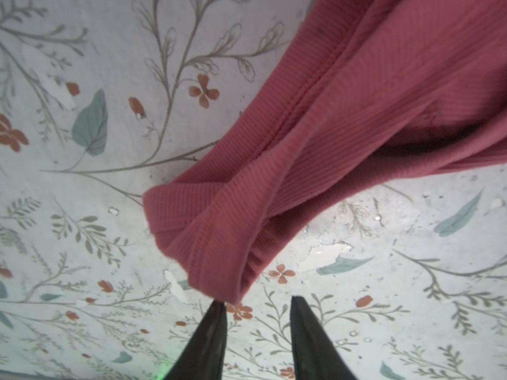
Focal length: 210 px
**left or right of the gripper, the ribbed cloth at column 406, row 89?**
Right.

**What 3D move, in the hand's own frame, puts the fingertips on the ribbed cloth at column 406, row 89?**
Right by 5.0 cm, up by 8.4 cm and forward by 1.7 cm.

